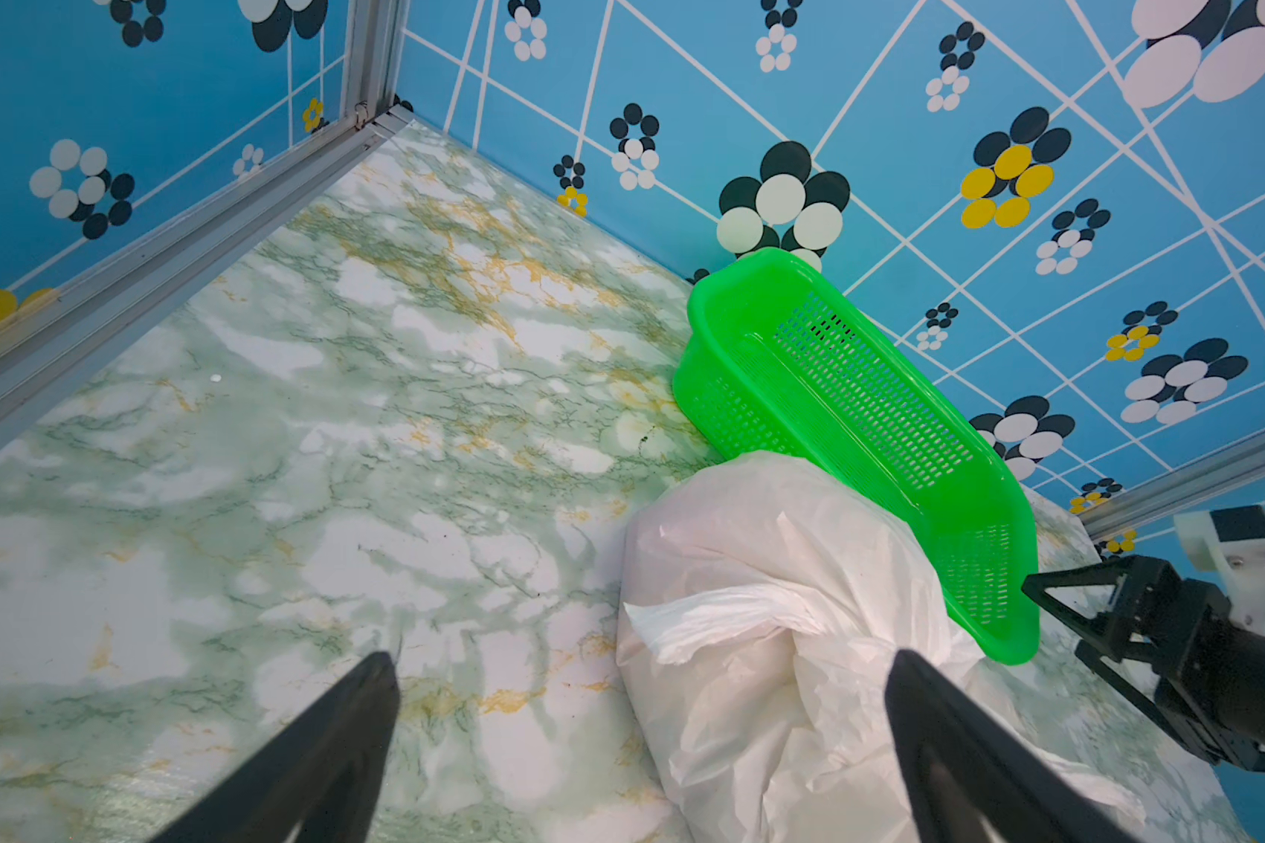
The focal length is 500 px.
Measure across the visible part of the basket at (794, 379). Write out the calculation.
Real size ≈ 37.1 cm
Edge pixels: (692, 292), (1037, 609)
Size in the image = √((1037 − 692)² + (609 − 292)²) = 469 px
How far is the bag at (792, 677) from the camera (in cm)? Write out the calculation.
Real size ≈ 17.6 cm
Edge pixels: (654, 760), (940, 591)
Size in the image = √((940 − 654)² + (760 − 591)²) = 332 px
Depth = focal length × real size / size in the image = 500 × 17.6 / 332 = 26.5 cm
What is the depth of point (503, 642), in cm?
28.8
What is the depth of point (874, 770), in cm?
22.5
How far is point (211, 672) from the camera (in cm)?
22.3
